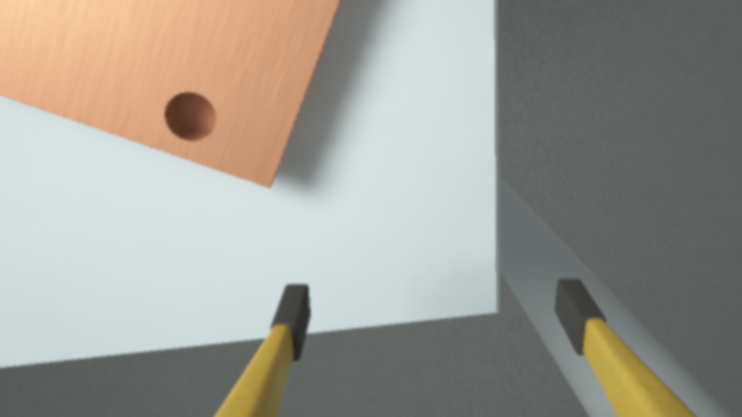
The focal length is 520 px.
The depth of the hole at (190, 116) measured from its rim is 1.3 centimeters.
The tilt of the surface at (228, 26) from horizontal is 0°.
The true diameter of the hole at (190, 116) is 1.6 centimeters.
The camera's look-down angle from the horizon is 69°.
